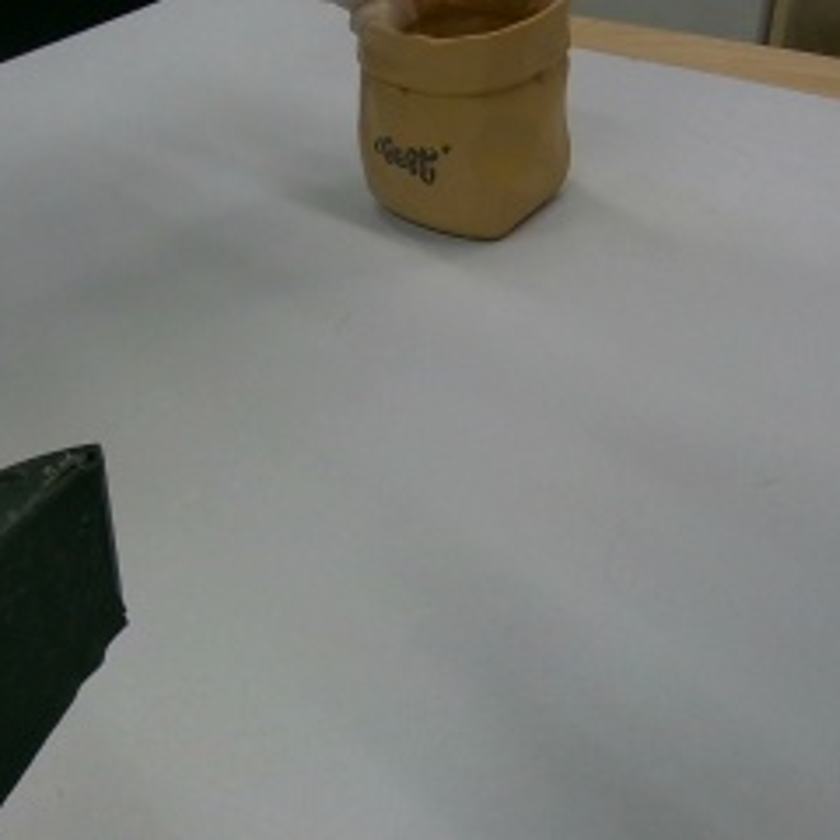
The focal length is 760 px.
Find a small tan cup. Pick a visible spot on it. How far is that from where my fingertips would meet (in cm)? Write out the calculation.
Where the fingertips would meet: at (475, 463), depth ≈ 11.2 cm
Small tan cup: at (463, 138), depth ≈ 26.6 cm
Ahead = object depth - fingertip depth = 26.6 - 11.2 = 15.4 cm
Right of the fingertips ≈ 0.8 cm
Down from the fingertips ≈ -10.5 cm
Total distance = √(ahead² + right² + down²) = √(15.4² + 0.8² + (-10.5)²) = 18.7 cm
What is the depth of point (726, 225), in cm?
28.2
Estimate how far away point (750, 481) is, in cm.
19.7
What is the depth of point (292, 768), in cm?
16.0
